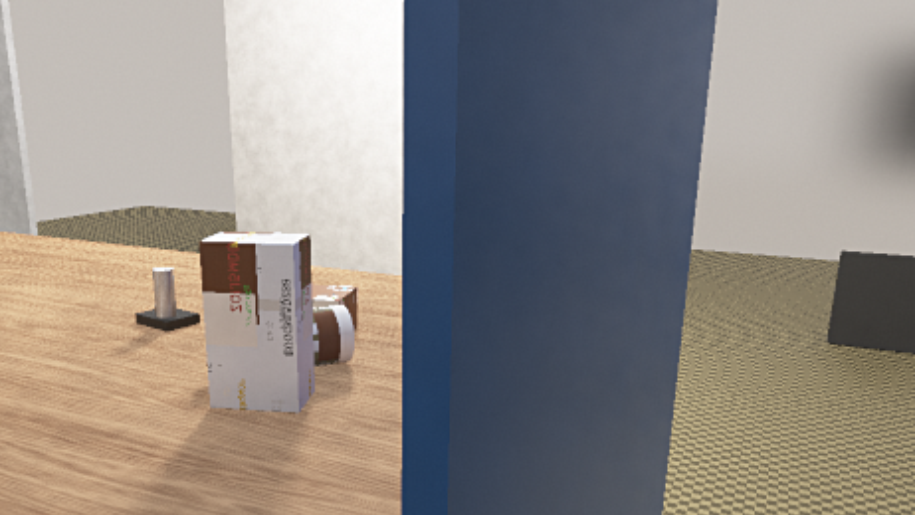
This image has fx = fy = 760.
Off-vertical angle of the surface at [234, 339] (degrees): 0
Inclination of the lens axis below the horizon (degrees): 11
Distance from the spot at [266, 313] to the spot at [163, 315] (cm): 32
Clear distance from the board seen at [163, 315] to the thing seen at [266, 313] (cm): 22
